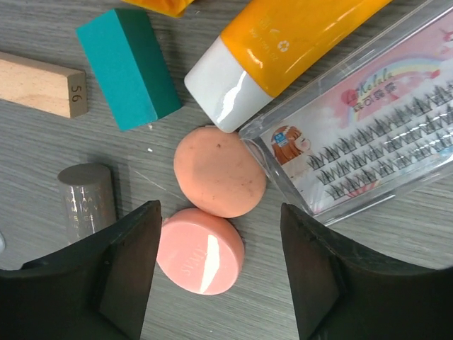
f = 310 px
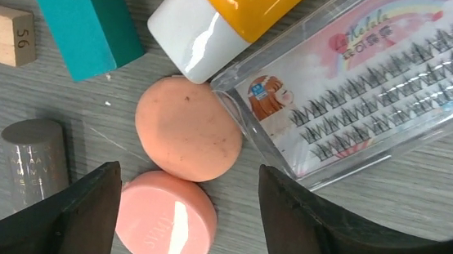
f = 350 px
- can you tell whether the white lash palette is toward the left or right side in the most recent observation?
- Right.
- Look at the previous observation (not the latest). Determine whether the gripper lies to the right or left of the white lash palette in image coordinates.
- Left.
